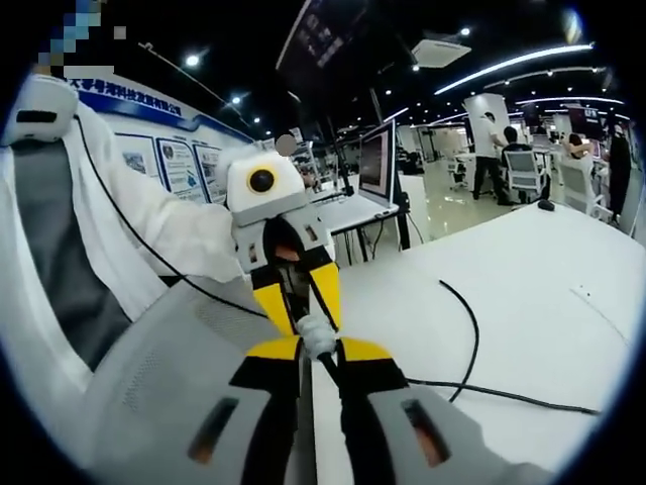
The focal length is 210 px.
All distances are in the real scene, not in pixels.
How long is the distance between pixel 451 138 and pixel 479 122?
7.365 ft

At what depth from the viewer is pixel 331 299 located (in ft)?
0.464

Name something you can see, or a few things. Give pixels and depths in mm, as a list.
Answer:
- tabletop (470, 340): 265 mm
- gland (314, 331): 118 mm

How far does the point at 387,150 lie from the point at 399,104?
5516 mm

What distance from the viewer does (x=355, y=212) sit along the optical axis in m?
0.623

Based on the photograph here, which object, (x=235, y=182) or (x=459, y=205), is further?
(x=459, y=205)

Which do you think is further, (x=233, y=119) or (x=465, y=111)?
(x=465, y=111)

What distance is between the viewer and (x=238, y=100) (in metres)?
3.158

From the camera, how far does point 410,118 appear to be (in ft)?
15.333

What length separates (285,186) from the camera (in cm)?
19.2

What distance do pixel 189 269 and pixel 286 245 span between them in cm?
16.0

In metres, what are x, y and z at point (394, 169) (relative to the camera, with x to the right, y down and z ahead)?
(0.187, -0.191, 0.516)

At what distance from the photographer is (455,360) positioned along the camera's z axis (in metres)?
0.245

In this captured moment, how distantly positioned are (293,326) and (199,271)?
20.7cm

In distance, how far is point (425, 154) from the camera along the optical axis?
4762mm

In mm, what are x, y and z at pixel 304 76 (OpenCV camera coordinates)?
(-73, -632, 629)

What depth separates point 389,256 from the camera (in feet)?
2.056

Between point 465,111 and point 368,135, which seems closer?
point 368,135
